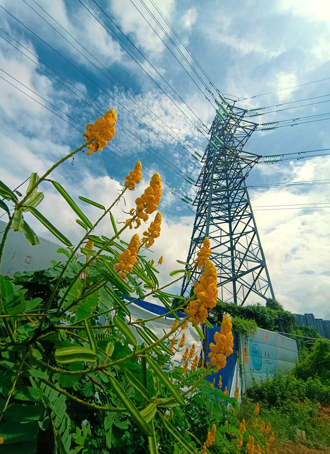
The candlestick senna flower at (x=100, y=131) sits 23.4 in from the camera.
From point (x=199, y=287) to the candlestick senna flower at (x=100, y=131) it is 16.0 in.
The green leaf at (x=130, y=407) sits 19.0 in from the camera.
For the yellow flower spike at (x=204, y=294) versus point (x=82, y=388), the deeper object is point (x=82, y=388).
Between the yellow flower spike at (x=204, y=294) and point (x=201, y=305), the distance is 1.0 in.
